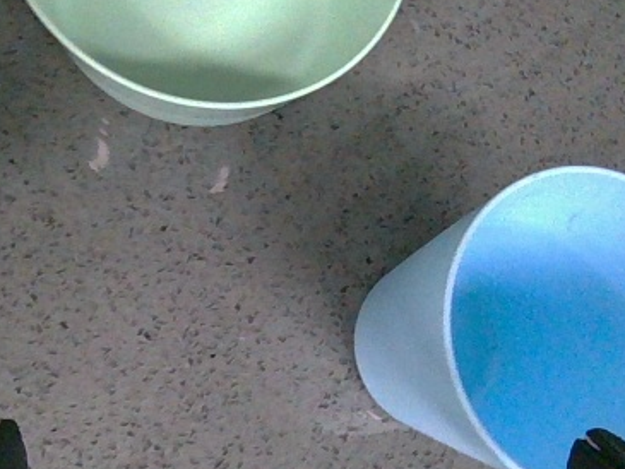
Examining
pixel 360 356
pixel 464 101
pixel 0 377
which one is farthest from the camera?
pixel 464 101

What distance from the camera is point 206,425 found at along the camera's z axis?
0.208 m

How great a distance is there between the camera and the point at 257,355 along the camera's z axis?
0.717 ft

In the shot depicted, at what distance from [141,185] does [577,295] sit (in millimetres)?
137

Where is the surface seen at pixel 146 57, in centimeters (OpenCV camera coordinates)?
(-5.5, -5.8, 22.5)

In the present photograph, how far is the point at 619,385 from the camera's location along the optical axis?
189 millimetres

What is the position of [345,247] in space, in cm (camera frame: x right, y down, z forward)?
(1.1, 0.5, 23.7)

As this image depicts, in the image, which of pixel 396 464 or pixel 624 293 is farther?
pixel 396 464

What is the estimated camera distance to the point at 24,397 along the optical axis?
0.632 ft

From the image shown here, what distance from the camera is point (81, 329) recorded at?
203 mm

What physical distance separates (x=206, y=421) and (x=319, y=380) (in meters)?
0.040

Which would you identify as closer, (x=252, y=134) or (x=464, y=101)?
(x=252, y=134)

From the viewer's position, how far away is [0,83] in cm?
21.3

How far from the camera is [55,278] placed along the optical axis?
0.670 feet

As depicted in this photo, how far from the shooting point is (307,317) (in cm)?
22.7

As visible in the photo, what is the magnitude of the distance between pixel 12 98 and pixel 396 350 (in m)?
0.142

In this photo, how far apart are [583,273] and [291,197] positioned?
9.3 cm

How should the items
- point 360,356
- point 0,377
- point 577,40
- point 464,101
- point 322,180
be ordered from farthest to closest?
point 577,40
point 464,101
point 322,180
point 360,356
point 0,377

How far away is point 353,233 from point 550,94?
0.333 feet

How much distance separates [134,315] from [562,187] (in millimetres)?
126

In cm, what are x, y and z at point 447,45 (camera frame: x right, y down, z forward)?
(5.0, -7.0, 27.1)

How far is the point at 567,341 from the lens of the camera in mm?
211

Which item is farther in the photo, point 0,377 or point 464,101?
point 464,101
